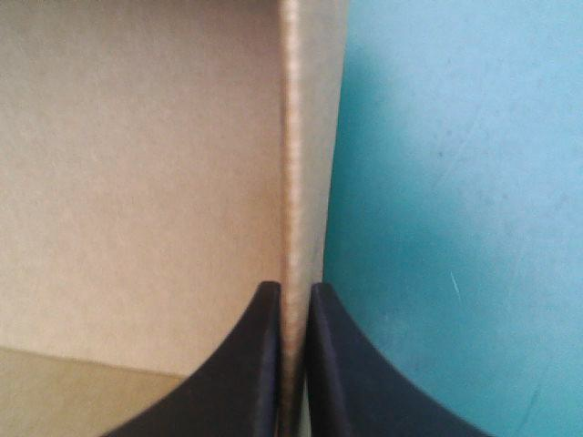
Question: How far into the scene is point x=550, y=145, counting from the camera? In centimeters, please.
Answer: About 18.0cm.

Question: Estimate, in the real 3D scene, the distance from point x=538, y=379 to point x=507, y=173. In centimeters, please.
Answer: The distance is about 8.5cm.

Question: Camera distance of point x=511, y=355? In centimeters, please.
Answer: Depth: 18.8cm.

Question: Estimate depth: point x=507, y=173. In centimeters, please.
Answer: The camera is 18.5cm from point x=507, y=173.

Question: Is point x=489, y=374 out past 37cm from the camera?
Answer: no

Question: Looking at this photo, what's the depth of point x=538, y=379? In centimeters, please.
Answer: I'd say 18.5cm.

